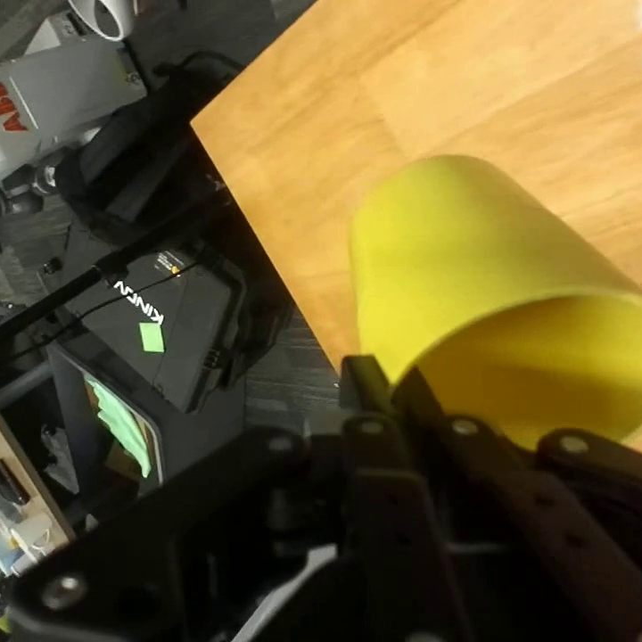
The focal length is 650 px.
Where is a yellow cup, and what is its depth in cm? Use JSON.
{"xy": [498, 308], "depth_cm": 13.8}
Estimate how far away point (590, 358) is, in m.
0.181
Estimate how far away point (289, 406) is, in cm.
220.8
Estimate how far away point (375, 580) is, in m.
0.079
